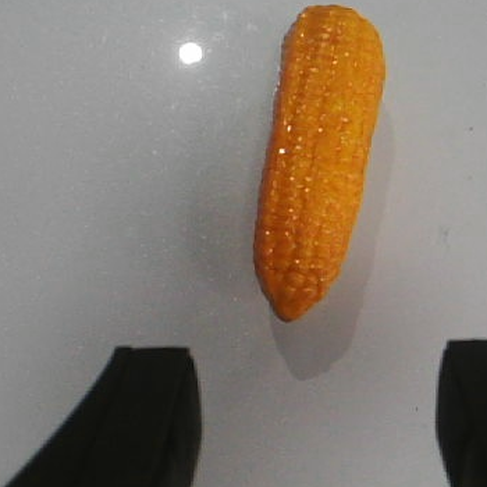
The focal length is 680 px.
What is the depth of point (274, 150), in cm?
27.0
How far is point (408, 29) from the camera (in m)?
0.335
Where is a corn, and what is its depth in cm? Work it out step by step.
Pixel: (333, 59)
Edges: (293, 318), (342, 8)
Span in the image = √((342 - 293)² + (318 - 8)²) = 314 px
Actual span ≈ 13.2 cm
Depth = focal length × actual span / span in the image = 680 × 13.2 / 314 = 28.6 cm
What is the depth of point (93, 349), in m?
0.282
